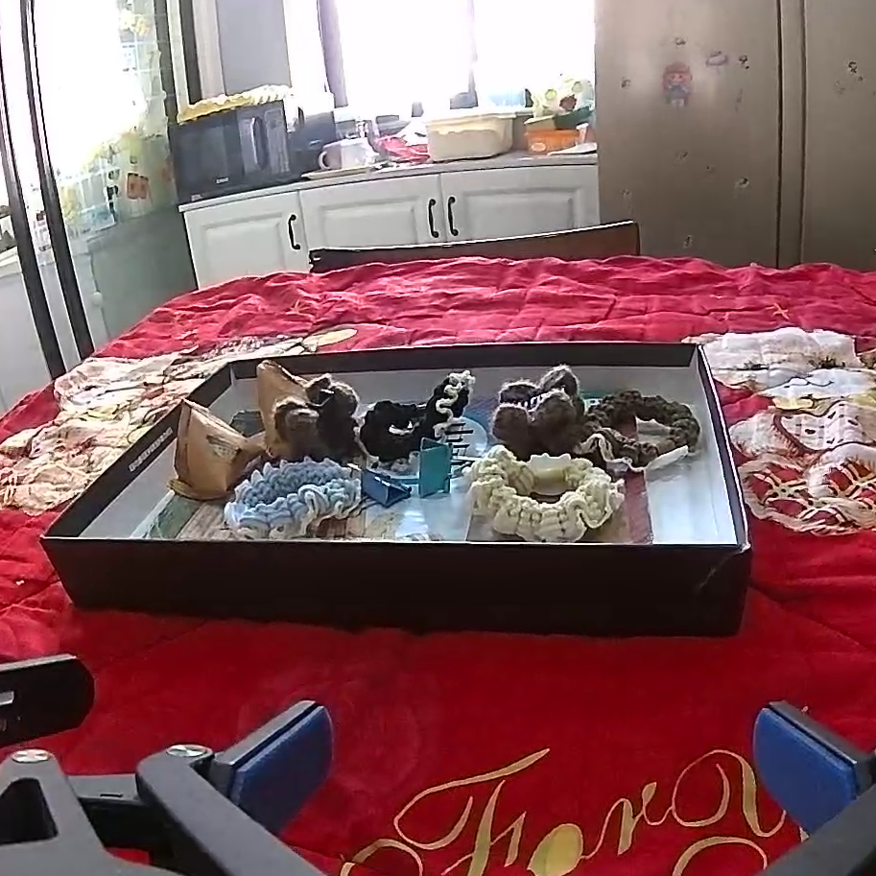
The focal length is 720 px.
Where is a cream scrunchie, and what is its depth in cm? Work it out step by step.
Pixel: (499, 479)
Opposite edges: (469, 486), (618, 509)
Apparent size = sqrt((618 - 469)**2 + (509 - 486)**2) = 151 px
True size ~ 6.6 cm
Distance from the camera = focal length * true size / apparent size = 720 * 6.6 / 151 = 31.5 cm
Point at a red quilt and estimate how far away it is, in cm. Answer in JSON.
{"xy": [526, 769], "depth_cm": 22.3}
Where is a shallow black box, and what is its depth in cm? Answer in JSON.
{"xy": [504, 586], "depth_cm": 26.4}
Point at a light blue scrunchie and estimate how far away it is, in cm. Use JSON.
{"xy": [280, 500], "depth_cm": 31.7}
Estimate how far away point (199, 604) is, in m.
0.289
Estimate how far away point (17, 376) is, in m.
2.161
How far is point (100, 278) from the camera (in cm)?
179.3
